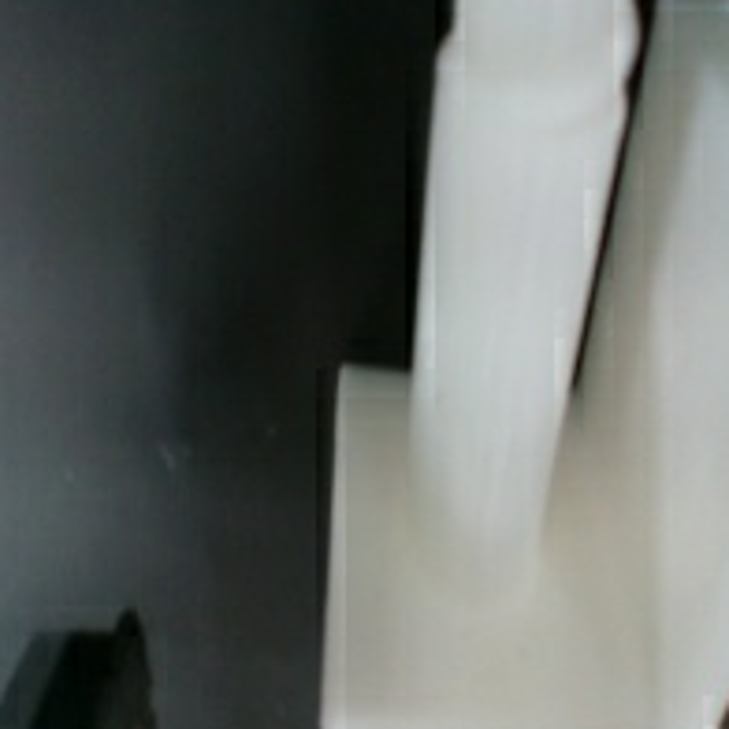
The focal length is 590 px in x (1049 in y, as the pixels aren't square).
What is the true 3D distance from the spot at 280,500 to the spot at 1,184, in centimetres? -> About 4.4 centimetres
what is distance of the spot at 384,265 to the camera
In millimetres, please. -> About 74 millimetres
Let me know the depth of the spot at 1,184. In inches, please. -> About 2.8 inches
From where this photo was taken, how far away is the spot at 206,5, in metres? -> About 0.063 metres
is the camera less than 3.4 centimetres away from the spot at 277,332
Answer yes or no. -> No
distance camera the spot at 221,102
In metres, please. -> About 0.066 metres
